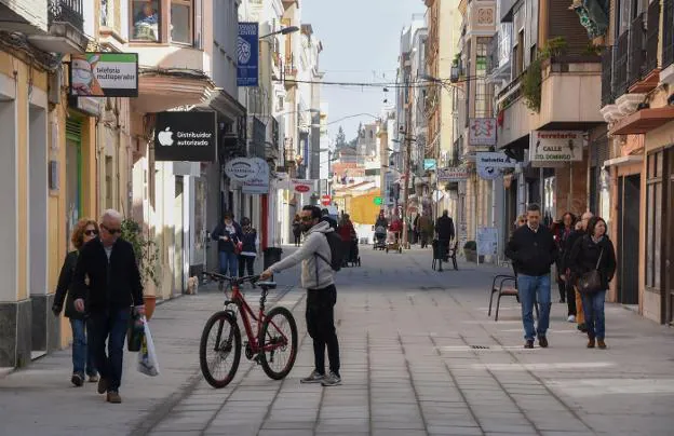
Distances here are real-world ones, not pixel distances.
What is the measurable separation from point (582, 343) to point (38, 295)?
6.97m

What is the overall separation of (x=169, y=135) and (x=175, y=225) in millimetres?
4205

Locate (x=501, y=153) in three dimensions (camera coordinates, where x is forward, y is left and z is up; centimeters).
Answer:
(4275, -477, 186)

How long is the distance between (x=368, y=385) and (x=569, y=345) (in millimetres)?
5513

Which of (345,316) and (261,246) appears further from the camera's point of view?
(261,246)

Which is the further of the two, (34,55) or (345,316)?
(345,316)

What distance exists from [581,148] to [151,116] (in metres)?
9.82

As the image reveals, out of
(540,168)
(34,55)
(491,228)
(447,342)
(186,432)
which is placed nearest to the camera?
(186,432)

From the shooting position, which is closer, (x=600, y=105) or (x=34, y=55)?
(x=34, y=55)

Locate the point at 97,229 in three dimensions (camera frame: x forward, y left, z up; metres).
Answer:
(14.17, 2.30, -0.11)

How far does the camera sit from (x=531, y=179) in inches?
1630

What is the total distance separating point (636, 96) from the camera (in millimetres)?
23531

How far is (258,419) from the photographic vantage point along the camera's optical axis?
1158 centimetres

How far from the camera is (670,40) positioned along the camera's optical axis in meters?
20.0

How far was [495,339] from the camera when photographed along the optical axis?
1972cm

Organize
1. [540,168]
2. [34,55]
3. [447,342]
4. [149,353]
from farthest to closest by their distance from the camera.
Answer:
[540,168] > [447,342] > [34,55] > [149,353]

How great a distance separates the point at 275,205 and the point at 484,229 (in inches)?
1236

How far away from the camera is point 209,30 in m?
27.9

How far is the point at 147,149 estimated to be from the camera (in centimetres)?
2681

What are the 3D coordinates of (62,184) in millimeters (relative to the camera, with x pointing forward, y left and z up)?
(18141, 3378, 418)

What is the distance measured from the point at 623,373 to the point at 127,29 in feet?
42.7

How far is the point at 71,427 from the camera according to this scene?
1112cm

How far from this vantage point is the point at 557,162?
32.2 meters
